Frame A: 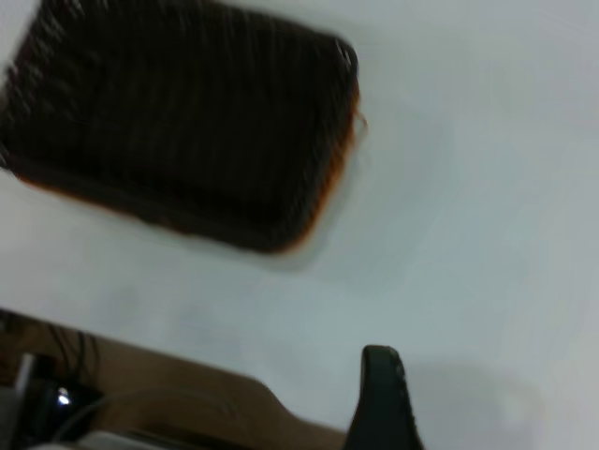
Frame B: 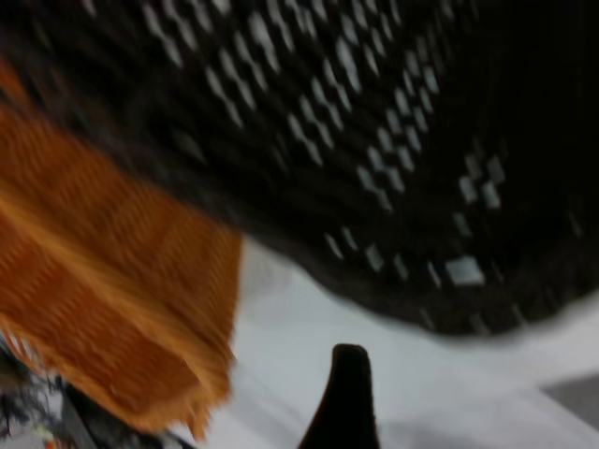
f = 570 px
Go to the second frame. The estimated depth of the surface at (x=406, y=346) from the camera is 35.5 cm.
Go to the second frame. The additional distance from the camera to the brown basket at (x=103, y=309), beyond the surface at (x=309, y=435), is 27.3 cm.
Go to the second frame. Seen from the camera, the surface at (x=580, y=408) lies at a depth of 31.4 cm.
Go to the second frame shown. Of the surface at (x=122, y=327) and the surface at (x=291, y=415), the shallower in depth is the surface at (x=122, y=327).
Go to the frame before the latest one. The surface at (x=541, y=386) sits 52.5 cm from the camera.
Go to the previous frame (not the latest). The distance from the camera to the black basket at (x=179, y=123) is 60.1 cm.
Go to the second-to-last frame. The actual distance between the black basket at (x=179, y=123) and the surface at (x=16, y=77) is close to 15.5 cm.
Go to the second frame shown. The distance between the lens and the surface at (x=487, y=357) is 32.2 cm.
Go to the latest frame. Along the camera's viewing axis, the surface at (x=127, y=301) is 23.7 cm out.
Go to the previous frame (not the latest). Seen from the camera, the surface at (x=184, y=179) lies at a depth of 58.9 cm.
